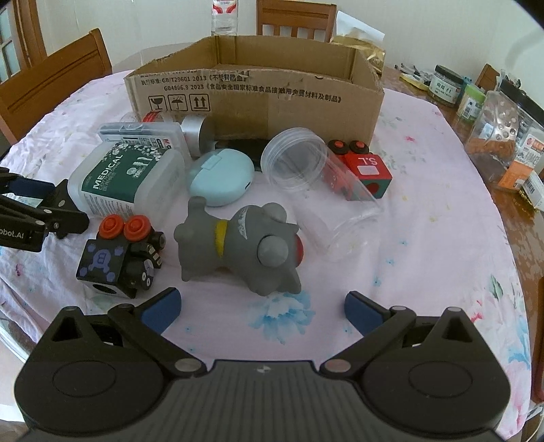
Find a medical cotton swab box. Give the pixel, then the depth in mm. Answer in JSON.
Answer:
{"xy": [125, 177], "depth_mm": 154}

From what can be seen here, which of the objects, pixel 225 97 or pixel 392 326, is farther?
pixel 225 97

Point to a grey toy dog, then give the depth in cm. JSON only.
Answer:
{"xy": [237, 245], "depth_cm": 13.0}

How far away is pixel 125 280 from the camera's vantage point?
5.24 inches

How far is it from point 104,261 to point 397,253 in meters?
0.201

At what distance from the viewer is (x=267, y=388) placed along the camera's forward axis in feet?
0.159

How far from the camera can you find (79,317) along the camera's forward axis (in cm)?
6.9

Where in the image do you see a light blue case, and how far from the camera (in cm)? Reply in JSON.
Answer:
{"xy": [221, 180], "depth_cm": 18.4}

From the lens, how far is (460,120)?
1.144 feet

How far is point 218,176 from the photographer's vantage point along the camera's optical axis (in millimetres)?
184

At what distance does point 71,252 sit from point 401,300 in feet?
0.822

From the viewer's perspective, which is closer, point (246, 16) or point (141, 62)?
point (141, 62)

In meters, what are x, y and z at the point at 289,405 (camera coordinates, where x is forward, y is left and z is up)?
(0.043, -0.005, -0.035)

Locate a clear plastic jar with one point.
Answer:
(316, 190)

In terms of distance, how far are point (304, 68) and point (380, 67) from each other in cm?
21.9

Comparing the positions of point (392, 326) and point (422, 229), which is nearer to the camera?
point (392, 326)

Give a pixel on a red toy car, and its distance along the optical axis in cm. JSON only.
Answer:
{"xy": [363, 167], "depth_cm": 18.6}

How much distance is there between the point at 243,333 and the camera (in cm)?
13.8

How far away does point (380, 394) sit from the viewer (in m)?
0.042

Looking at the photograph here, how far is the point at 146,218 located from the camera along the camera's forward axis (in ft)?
0.492

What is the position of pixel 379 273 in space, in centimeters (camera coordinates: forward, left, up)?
(16.1, -8.1, -2.8)

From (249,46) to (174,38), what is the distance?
1143 mm
